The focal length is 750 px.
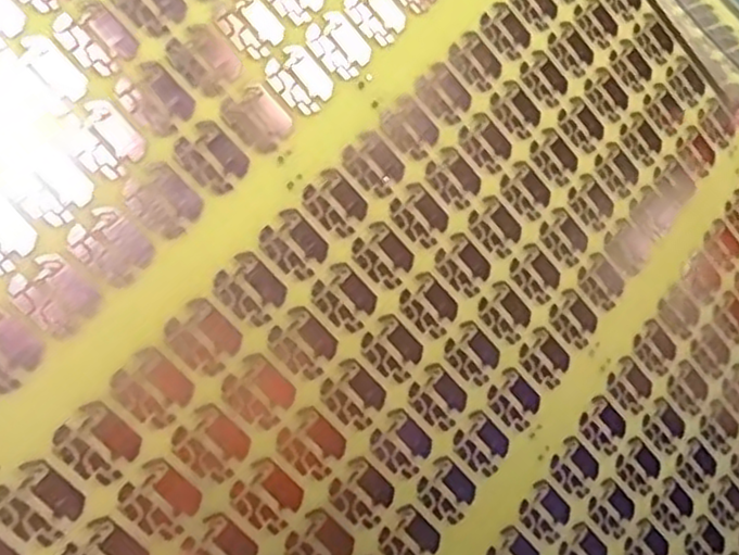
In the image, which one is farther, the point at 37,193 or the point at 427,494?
the point at 427,494

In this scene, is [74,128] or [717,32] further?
[717,32]

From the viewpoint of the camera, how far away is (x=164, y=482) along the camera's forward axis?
19.8cm

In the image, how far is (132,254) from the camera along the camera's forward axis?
0.639 feet

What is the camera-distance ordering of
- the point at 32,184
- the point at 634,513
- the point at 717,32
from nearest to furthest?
the point at 32,184
the point at 634,513
the point at 717,32

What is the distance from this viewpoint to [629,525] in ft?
0.838

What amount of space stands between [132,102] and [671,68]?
0.191m

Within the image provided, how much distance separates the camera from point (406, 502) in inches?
8.78

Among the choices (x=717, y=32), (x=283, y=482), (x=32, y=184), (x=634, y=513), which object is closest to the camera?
(x=32, y=184)

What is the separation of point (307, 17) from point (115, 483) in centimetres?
13.4

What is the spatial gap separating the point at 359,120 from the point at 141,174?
64 millimetres

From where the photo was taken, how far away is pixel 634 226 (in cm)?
25.8

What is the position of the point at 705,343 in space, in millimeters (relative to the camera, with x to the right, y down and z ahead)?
(123, 23, 270)

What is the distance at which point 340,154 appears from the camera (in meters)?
0.216

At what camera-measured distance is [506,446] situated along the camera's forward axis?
235 mm

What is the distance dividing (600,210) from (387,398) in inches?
3.90

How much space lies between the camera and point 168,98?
19.8cm

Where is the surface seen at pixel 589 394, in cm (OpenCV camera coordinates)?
(7.3, 3.8, 24.9)

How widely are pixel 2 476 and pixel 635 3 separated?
245 millimetres

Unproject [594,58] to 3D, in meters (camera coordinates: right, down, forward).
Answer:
(0.080, -0.078, 0.253)

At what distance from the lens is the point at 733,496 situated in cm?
27.4

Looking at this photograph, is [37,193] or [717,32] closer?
[37,193]

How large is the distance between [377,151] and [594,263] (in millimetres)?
86
